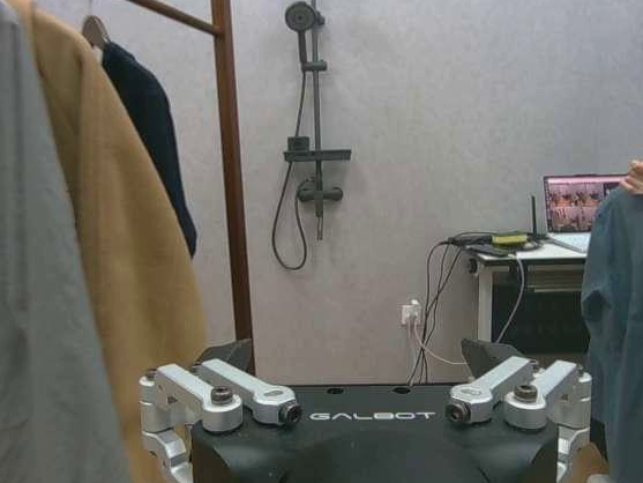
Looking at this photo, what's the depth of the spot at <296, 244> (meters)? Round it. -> About 2.04 meters from the camera.
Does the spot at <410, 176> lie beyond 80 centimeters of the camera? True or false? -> true
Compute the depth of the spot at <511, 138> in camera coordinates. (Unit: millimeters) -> The spot at <511, 138> sits about 1910 millimeters away.
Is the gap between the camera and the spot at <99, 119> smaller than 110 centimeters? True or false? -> true
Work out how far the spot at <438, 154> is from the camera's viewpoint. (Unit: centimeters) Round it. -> 194 centimeters, roughly.
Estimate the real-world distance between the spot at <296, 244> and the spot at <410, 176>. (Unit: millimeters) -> Somewhere around 583 millimeters.
